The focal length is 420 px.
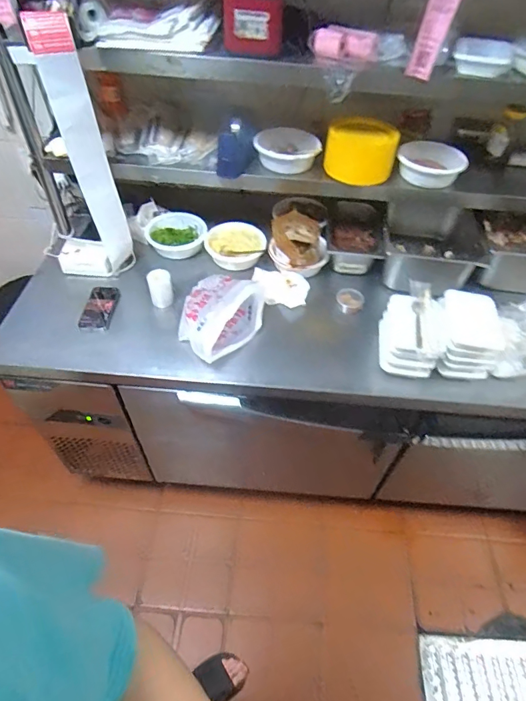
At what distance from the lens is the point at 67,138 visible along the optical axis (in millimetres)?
977

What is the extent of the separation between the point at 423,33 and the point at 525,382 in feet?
2.541

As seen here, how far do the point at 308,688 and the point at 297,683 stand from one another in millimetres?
35

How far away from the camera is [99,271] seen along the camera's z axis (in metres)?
1.184

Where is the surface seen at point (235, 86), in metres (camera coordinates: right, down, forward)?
(-0.081, -0.781, 1.252)

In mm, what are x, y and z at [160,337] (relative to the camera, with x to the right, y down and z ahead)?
(-252, -31, 1042)

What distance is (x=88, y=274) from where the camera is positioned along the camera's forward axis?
1.173 m

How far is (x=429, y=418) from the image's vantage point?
38.61 inches

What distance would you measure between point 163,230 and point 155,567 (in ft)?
3.626

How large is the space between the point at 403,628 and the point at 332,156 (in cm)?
142.7

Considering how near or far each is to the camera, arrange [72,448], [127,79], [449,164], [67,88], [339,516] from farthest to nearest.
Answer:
[339,516] > [72,448] > [127,79] > [449,164] > [67,88]

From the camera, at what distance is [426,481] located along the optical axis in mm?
1490

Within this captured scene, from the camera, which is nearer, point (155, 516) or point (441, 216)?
point (441, 216)

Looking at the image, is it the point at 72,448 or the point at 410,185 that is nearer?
the point at 410,185

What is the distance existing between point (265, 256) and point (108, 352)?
0.488m

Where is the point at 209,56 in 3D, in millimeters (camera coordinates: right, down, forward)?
(-116, -643, 926)

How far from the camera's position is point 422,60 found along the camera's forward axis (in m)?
0.853

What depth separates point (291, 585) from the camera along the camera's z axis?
1.376 m

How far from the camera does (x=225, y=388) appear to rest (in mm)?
964

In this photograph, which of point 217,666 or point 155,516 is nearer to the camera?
point 217,666

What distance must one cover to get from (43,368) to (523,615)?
1.626m

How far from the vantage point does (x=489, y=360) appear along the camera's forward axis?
91.8 centimetres

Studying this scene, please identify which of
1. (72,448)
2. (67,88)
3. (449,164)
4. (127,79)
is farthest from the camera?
(72,448)
